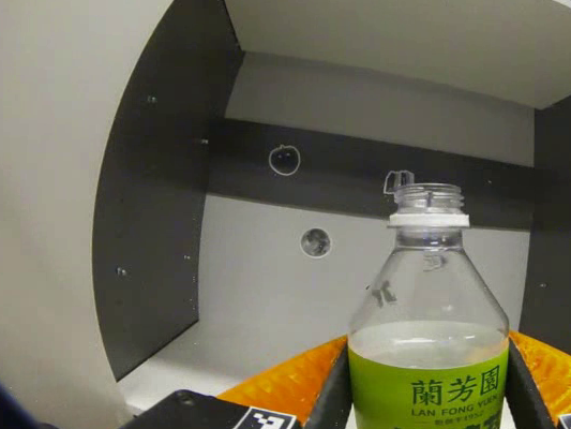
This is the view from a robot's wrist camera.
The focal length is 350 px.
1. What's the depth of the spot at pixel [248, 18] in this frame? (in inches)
About 13.6 in.
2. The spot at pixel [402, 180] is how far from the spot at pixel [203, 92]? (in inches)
~10.8 in
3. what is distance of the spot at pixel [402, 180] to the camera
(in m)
The depth is 0.425 m.
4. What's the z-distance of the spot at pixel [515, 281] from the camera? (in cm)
Maybe 41.9 cm.
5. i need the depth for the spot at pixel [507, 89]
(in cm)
Maybe 37.2 cm.
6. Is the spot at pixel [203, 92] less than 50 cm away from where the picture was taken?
yes
